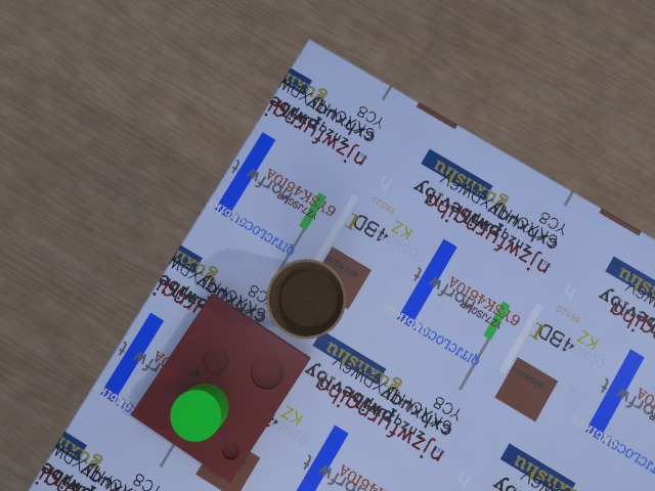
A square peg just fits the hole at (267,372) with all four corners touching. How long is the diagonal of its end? 4 centimetres.
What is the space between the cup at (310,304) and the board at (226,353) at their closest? 2 centimetres.
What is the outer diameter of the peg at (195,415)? 5 centimetres.
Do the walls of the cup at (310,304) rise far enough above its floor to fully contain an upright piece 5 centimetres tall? Yes.
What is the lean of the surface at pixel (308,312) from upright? 90 deg.
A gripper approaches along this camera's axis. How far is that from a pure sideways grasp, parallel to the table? 85 deg.
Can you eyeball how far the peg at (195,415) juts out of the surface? 5 centimetres.
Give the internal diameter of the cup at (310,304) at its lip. 8 centimetres.
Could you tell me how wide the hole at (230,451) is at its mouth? 2 centimetres.
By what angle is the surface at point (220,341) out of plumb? 90 deg.
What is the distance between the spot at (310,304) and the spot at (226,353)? 11 centimetres.
